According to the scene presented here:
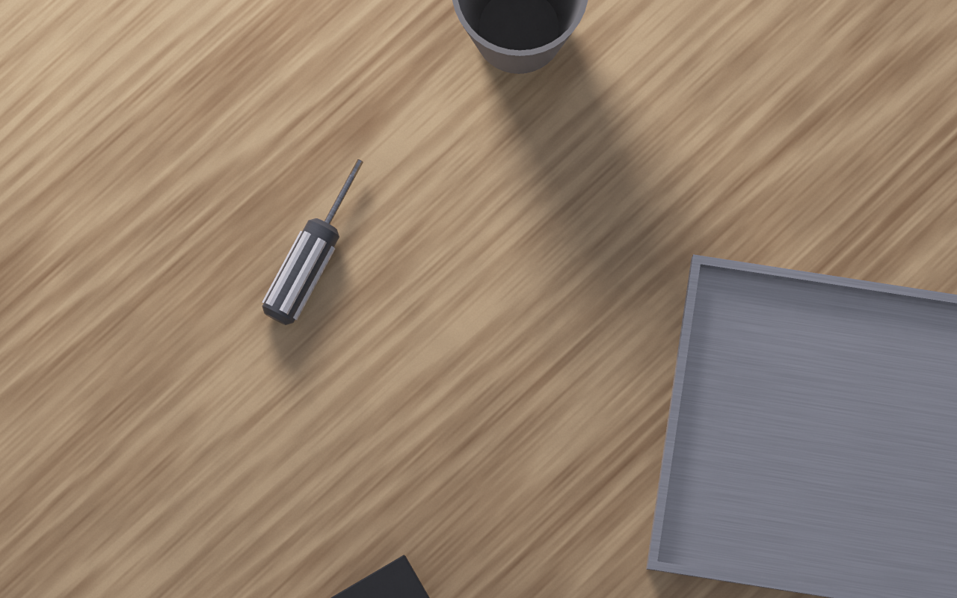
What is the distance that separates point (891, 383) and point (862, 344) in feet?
0.09

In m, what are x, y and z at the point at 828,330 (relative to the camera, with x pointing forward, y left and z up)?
(1.280, -0.194, -0.018)

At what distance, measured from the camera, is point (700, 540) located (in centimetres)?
126.4

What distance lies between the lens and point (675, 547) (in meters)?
1.26

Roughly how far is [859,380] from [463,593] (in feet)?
0.81

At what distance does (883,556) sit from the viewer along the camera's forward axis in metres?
1.26

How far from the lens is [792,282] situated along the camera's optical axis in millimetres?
1284

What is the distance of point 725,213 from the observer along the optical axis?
1293 millimetres

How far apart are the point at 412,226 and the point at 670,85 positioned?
166mm

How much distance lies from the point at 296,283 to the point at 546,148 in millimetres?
161

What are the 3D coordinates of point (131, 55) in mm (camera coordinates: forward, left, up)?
(1309, 197, 138)

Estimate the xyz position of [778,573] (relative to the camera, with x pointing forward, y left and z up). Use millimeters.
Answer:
(1261, -164, -150)

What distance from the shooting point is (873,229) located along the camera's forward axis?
1291mm

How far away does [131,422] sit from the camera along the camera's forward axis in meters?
1.28

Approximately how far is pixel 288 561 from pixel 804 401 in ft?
0.98

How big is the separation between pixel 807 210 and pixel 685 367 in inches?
4.45

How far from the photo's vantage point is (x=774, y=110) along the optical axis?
1.30 metres

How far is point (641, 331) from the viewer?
128.4 cm
